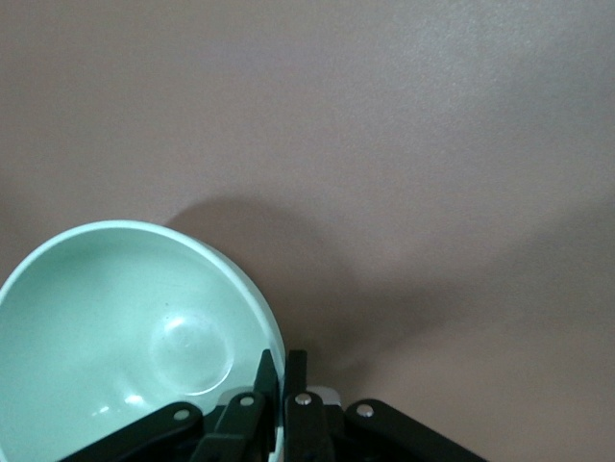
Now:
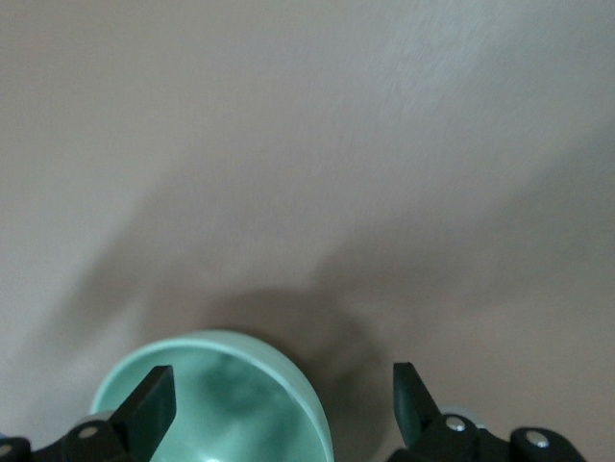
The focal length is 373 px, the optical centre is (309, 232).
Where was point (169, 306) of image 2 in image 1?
[117, 208]
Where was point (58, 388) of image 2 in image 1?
out of view
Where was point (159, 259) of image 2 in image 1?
[111, 150]
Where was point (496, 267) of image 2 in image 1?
[510, 194]
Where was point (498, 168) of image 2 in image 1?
[529, 70]
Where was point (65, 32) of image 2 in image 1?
out of view
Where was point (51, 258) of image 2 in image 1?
out of view
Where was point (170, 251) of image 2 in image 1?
[125, 142]
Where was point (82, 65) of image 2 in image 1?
out of view
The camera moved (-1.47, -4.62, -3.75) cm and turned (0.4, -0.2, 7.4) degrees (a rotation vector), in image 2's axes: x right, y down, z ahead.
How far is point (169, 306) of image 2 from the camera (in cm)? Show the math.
In image 1: (117, 208)
Lens distortion: small
With the camera's turn undone = (117, 208) rotated by (-0.4, 0.2, -7.4) degrees = (117, 235)
Disparity in y = 235 - 306 = -71 px
Pixels from centre = 235 - 232 = 3 px
Depth = (focal length * move down - pixels from centre * move ahead) / disparity = (373 * (-4.62) - 3 * (-3.75)) / (-71) = (-1723.26 - (-11.25)) / (-71) = -1712.01 / (-71) = 24.1 cm
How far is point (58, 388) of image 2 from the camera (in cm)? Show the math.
In image 1: out of view, so can't triangulate
Estimated depth: about 26.8 cm
